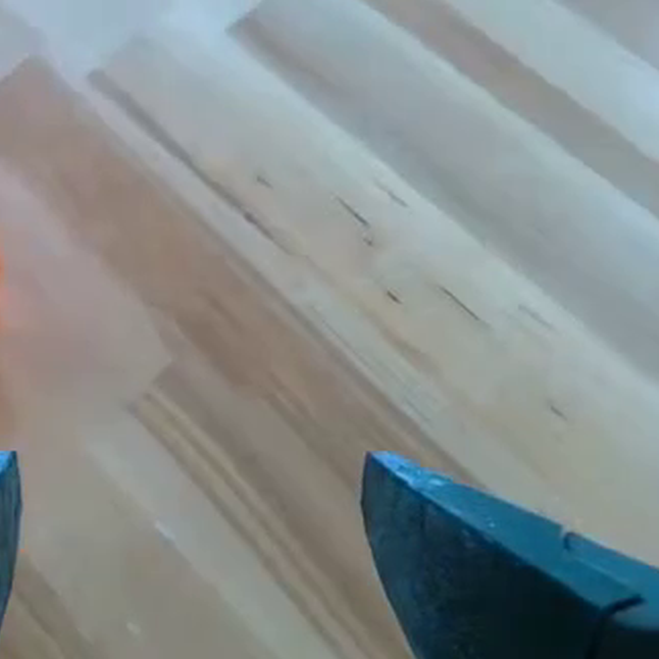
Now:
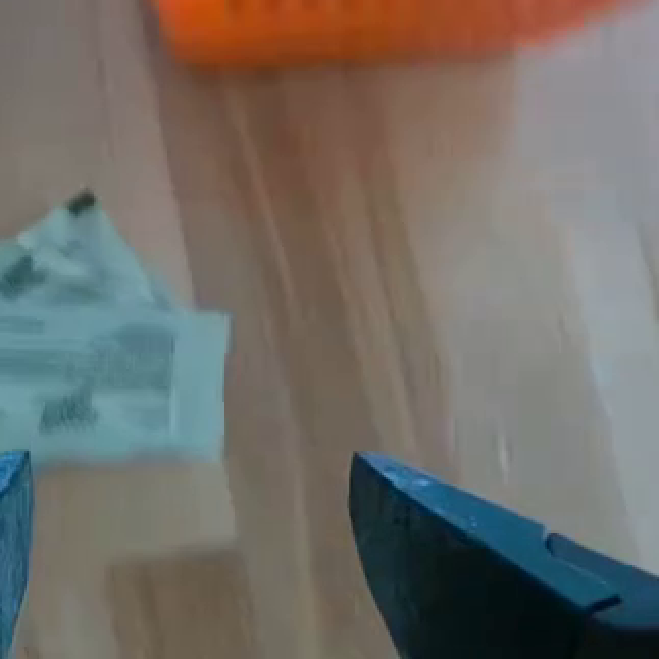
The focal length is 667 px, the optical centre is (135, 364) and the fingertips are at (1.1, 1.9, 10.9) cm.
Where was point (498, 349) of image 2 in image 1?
[86, 553]
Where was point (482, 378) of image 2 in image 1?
[87, 581]
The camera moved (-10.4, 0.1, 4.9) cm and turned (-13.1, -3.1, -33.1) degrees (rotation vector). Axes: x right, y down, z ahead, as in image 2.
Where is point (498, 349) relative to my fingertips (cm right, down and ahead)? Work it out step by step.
In image 1: (86, 553)
Lens distortion: small
With the camera's turn undone = (86, 553) rotated by (13.1, 3.1, 33.1) degrees = (72, 358)
Disparity in x = 72 − 498 = -426 px
Pixels from centre = 72 − 135 = -63 px
Depth = (focal length × move right − pixels from centre × move ahead) ÷ disparity = (667 × (-10.4) − (-63) × 4.9) ÷ (-426) = (-6936.8 − (-308.7)) ÷ (-426) = -6628.1 ÷ (-426) = 15.6 cm
Right of the camera = (x − centre x) × depth ÷ focal length = (498 − 135) × 15.6 ÷ 667 = 8.5 cm
Down from the camera = (y − centre y) × depth ÷ focal length = (349 − 364) × 15.6 ÷ 667 = -0.4 cm
From the fingertips = (right, down, depth) − fingertips = (8.5, -0.4, 15.6) − (1.1, 1.9, 10.9) = (7.4, -2.3, 4.7) cm
Between the fingers? no
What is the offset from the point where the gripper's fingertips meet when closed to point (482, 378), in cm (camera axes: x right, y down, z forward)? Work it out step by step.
In image 1: (87, 581)
Lens distortion: small
With the camera's turn undone = (87, 581) rotated by (13.1, 3.1, 33.1) degrees = (59, 381)
Disparity in x = 59 − 482 = -423 px
Pixels from centre = 59 − 135 = -76 px
Depth = (focal length × move right − pixels from centre × move ahead) ÷ disparity = (667 × (-10.4) − (-76) × 4.9) ÷ (-423) = (-6936.8 − (-372.4)) ÷ (-423) = -6564.4 ÷ (-423) = 15.5 cm
Right of the camera = (x − centre x) × depth ÷ focal length = (482 − 135) × 15.5 ÷ 667 = 8.1 cm
Down from the camera = (y − centre y) × depth ÷ focal length = (378 − 364) × 15.5 ÷ 667 = 0.3 cm
From the fingertips = (right, down, depth) − fingertips = (8.1, 0.3, 15.5) − (1.1, 1.9, 10.9) = (7.0, -1.6, 4.6) cm
Between the fingers? no
